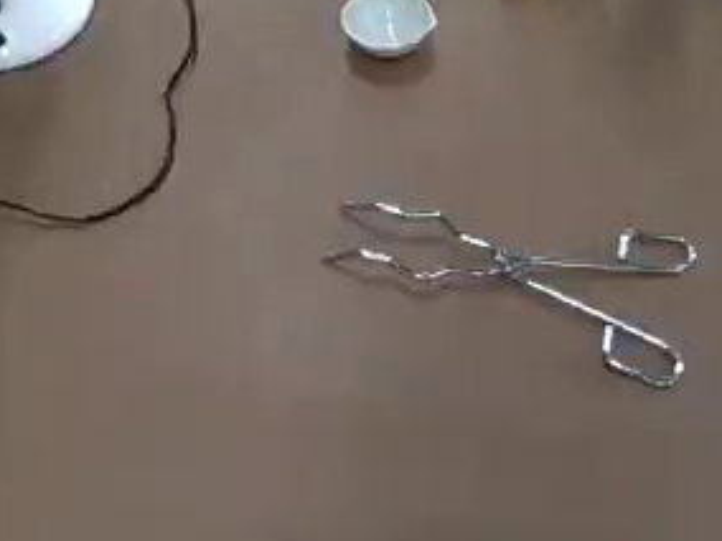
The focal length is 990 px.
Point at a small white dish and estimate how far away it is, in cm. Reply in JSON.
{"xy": [387, 21], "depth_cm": 71.9}
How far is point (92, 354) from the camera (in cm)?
60.6
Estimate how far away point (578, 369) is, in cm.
59.2
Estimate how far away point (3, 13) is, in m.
0.74
